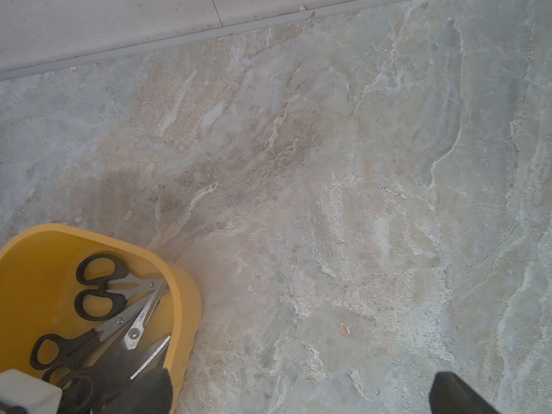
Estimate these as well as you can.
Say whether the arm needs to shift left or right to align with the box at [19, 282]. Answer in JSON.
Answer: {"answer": "left"}
